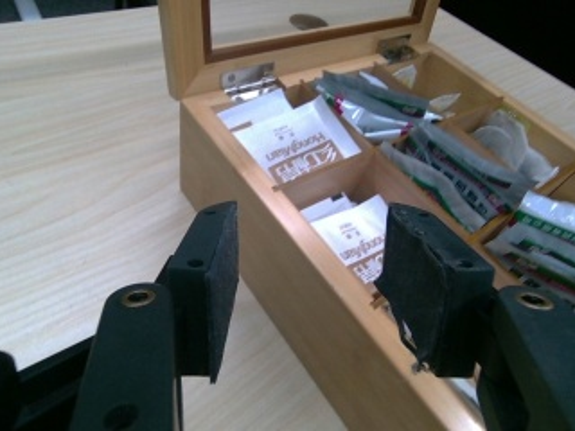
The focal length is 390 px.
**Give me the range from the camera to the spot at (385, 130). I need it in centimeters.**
About 23.6 cm.

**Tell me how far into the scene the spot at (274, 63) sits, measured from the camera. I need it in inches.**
Its depth is about 9.6 in.

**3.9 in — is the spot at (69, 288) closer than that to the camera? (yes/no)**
no

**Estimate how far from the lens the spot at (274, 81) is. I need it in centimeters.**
About 24.6 cm.

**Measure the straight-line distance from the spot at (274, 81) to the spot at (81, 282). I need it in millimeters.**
It comes to 165 mm.

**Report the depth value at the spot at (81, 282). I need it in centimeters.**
It's about 21.5 cm away.

